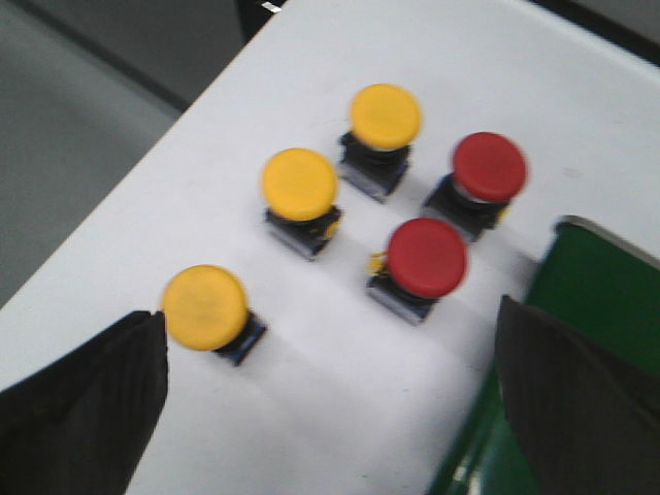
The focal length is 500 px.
Relative to the red button at pixel 427,253, which way is the yellow button at pixel 204,301 in the photo: right or left?
=> Left.
In the robot's view, is the red button at pixel 427,253 narrower than 2 centimeters?
=> Nope.
